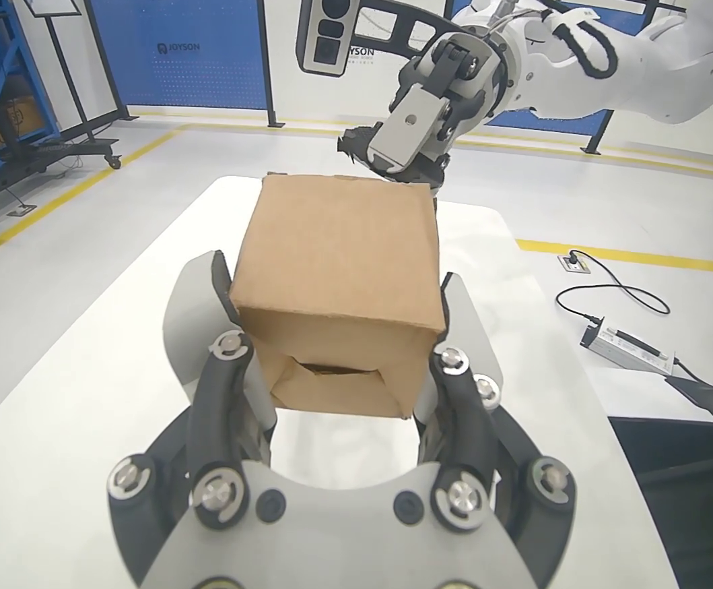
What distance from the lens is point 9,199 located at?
1.730m

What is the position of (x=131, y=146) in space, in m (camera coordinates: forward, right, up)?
(2.416, -1.822, 1.195)

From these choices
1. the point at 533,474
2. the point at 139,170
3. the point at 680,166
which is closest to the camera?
the point at 533,474

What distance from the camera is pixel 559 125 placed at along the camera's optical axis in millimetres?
2760

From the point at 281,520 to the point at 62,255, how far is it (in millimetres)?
1907

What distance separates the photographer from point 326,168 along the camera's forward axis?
7.408 feet

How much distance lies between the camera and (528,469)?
2.95 inches

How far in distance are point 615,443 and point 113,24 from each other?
3.993 metres

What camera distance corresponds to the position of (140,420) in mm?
281

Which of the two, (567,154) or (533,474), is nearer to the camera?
(533,474)

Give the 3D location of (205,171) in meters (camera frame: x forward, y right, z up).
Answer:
(2.111, -1.039, 0.842)

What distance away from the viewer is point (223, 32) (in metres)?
2.416

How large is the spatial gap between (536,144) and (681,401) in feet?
9.576

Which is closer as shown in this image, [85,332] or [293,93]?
[85,332]

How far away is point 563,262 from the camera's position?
160.1 cm

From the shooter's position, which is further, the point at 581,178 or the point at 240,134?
the point at 240,134

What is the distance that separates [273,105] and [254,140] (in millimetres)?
473

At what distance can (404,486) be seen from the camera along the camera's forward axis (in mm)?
64

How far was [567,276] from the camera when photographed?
1.517 metres

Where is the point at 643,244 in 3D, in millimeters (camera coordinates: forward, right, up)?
(1754, 1589, 275)

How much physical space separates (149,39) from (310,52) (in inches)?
138.17

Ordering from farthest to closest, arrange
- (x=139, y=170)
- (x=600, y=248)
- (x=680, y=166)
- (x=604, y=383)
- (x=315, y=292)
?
(x=680, y=166)
(x=139, y=170)
(x=600, y=248)
(x=604, y=383)
(x=315, y=292)

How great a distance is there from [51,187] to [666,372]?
3228 mm
